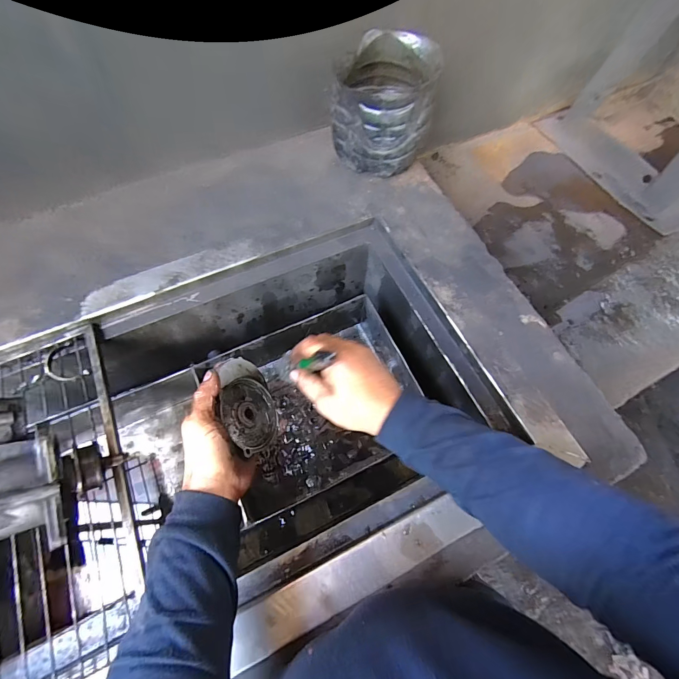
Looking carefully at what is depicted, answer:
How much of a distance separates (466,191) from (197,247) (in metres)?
0.629

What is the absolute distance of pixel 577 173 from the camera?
2.786 ft

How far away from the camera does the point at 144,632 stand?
10.66 inches

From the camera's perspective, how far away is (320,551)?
42.8cm

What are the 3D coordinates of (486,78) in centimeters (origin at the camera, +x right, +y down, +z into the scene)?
(35.5, -63.2, 85.5)

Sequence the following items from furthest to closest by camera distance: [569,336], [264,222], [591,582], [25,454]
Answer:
[569,336]
[264,222]
[25,454]
[591,582]

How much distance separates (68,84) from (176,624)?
2.244ft

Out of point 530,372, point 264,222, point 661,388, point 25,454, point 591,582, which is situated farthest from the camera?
point 661,388

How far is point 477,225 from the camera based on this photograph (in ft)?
2.606

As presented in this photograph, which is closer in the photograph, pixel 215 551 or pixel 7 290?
pixel 215 551

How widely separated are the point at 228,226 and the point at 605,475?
0.661 m

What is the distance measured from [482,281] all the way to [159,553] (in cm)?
54.3

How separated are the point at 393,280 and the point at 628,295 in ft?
1.666

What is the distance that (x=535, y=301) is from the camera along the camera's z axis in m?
0.708

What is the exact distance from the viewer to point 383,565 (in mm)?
404

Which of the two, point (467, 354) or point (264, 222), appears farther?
point (264, 222)

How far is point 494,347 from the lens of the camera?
1.699ft

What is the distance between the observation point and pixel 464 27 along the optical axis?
31.20 inches

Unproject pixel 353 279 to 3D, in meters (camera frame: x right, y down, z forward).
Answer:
(0.028, -0.121, 0.717)

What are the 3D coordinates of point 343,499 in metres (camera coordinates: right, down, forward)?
(0.008, 0.281, 0.622)

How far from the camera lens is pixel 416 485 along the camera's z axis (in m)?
0.466

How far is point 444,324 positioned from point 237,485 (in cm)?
37.6

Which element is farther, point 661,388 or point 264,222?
point 661,388
